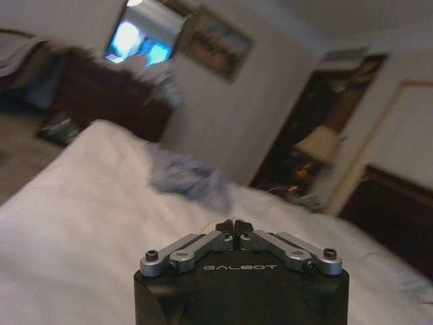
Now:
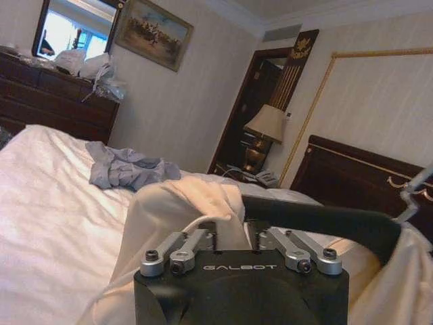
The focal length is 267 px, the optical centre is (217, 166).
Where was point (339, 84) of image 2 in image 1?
[406, 113]
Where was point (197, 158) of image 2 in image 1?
[239, 170]
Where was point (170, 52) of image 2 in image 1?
[228, 64]
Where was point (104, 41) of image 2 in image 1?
[166, 49]
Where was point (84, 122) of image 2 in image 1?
[139, 123]
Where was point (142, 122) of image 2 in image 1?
[191, 129]
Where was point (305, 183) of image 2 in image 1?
[355, 214]
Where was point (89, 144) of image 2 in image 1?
[149, 145]
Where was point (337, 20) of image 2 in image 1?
[412, 45]
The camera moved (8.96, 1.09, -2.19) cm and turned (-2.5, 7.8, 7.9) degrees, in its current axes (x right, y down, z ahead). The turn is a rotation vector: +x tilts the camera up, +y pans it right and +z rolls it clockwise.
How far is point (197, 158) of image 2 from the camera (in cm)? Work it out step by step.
Same point in image 1: (239, 170)
Lens distortion: small
With the camera's turn undone = (239, 170) rotated by (2.5, -7.8, -7.9) degrees = (202, 158)
Parallax in x = 202 - 197 = 5 px, too small to triangulate
Depth: about 401.2 cm
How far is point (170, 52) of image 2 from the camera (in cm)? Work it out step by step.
Same point in image 1: (228, 64)
Lens distortion: small
With the camera's turn undone = (228, 64) rotated by (2.5, -7.8, -7.9) degrees = (176, 52)
Parallax in x = 176 - 170 = 6 px, too small to triangulate
Depth: about 339.2 cm
